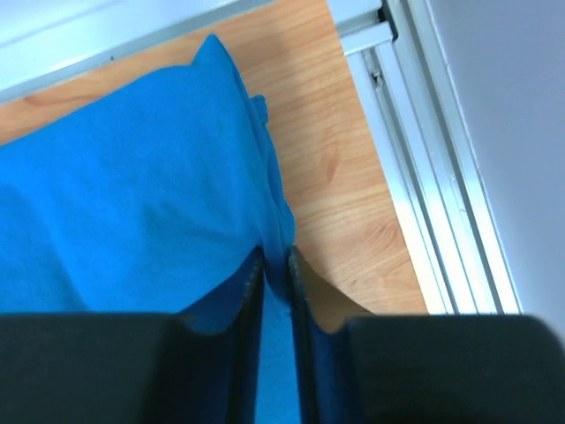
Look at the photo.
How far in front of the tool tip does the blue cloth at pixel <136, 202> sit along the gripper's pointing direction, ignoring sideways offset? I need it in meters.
Still 0.023 meters.
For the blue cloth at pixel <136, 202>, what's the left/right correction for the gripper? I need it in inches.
2.5 inches left or so.
